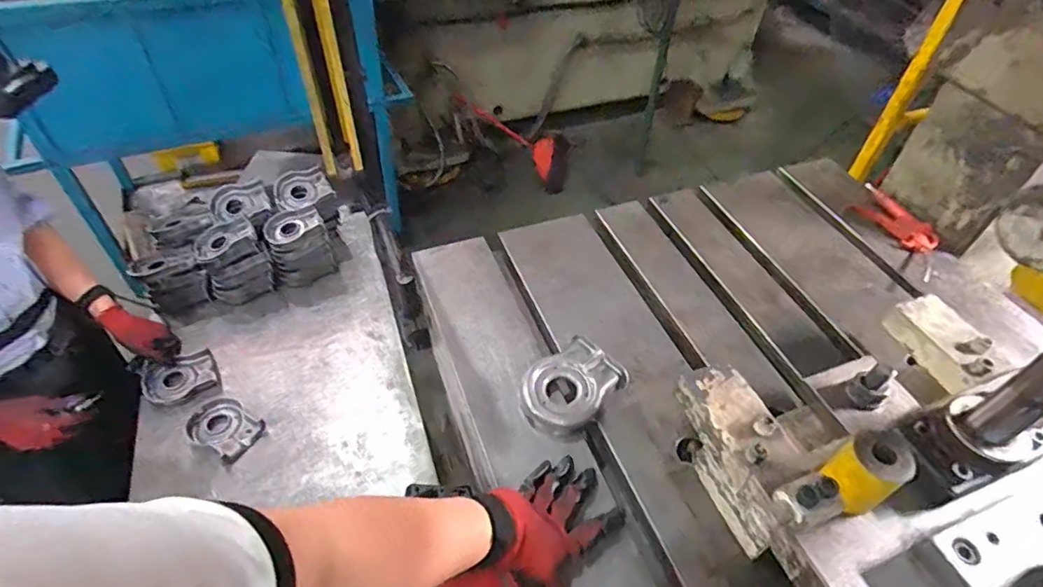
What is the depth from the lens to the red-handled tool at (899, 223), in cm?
92.1
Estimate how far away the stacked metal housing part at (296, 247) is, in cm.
128.8
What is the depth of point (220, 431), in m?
1.02
